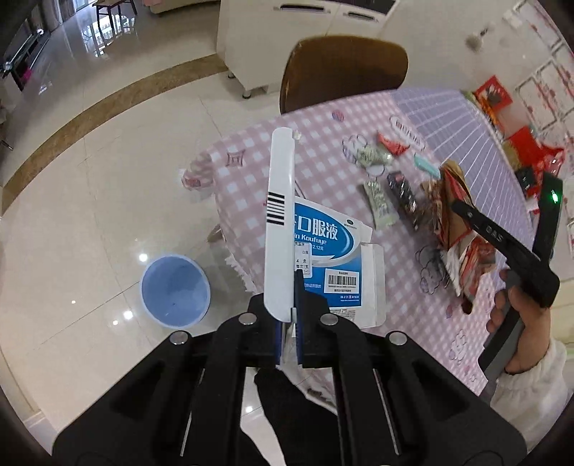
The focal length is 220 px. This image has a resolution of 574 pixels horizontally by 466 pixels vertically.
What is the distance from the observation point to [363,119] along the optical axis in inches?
13.80

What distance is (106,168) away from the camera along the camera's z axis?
0.844 meters

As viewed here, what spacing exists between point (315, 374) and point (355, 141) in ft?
1.135

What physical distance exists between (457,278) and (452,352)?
0.164 meters

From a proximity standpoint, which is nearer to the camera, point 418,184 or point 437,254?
point 437,254

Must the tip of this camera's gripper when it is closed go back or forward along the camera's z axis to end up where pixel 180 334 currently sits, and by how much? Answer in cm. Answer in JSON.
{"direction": "back", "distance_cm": 6.1}

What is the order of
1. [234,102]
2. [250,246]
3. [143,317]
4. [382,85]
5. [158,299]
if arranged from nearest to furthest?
[250,246] < [382,85] < [158,299] < [143,317] < [234,102]

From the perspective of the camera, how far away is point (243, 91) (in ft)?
3.866

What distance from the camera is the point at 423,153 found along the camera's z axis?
0.379 m

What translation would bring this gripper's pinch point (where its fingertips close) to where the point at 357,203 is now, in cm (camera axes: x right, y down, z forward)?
(9.5, -5.9, 16.7)

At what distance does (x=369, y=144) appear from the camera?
1.106 feet

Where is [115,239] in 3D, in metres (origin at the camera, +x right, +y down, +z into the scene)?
(-0.796, 0.090, 0.787)

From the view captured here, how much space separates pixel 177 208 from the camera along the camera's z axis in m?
0.907

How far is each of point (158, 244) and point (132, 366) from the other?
0.612 metres

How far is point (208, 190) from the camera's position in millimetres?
407

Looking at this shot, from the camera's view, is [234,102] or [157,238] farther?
[234,102]

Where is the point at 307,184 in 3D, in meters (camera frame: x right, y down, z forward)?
(0.024, -0.046, 0.284)

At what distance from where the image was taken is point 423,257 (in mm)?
308

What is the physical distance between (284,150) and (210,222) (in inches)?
34.70

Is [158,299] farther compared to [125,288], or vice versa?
[125,288]

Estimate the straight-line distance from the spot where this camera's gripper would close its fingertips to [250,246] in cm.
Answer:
12.3

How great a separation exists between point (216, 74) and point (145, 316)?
145.5 centimetres

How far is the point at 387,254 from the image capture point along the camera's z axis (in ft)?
0.951

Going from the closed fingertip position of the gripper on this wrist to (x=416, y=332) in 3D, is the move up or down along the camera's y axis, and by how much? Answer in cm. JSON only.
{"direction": "down", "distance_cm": 14.1}

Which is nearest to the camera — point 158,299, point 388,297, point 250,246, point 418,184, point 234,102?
point 250,246

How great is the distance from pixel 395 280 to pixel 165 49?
202.7cm

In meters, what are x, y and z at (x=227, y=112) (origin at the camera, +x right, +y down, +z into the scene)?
(-0.344, -0.611, 1.110)
